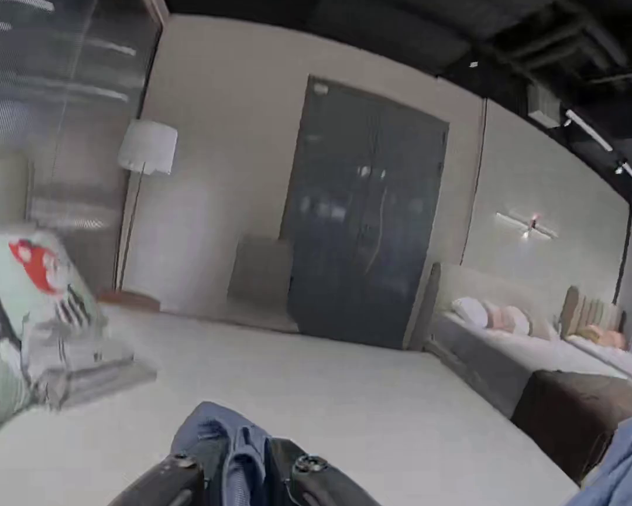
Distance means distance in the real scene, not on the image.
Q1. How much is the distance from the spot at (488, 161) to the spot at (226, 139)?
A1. Measured in 3D, the distance from the spot at (488, 161) to the spot at (226, 139) is 8.7 feet.

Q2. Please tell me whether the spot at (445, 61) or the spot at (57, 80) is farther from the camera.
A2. In this photo, of the spot at (445, 61) and the spot at (57, 80), the more distant one is the spot at (445, 61).

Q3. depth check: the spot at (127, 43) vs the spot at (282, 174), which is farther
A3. Checking the spot at (127, 43) against the spot at (282, 174), the farther from the camera turns out to be the spot at (282, 174).

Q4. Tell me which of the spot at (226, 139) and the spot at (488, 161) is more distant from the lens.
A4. Given the spot at (226, 139) and the spot at (488, 161), the farther one from the lens is the spot at (488, 161).

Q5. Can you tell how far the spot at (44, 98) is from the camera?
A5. Seen from the camera, the spot at (44, 98) lies at a depth of 3.6 feet.

